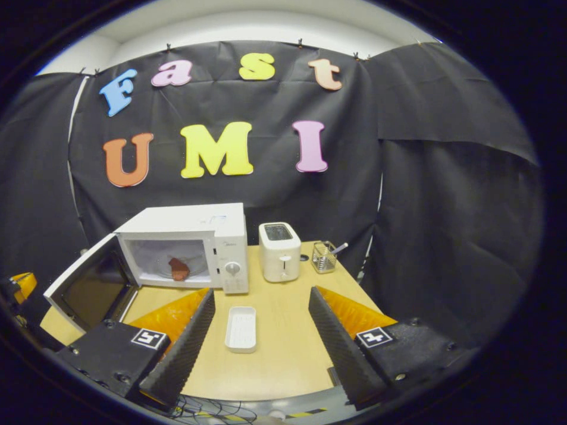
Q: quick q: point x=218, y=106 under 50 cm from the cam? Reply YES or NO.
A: NO.
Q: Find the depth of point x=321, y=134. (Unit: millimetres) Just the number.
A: 912
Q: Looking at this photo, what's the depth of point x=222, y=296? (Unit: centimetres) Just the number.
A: 53.0
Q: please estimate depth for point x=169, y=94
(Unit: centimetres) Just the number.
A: 67.7
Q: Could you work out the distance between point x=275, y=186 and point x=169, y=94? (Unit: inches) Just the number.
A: 32.0
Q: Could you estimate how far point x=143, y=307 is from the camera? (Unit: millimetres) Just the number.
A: 394
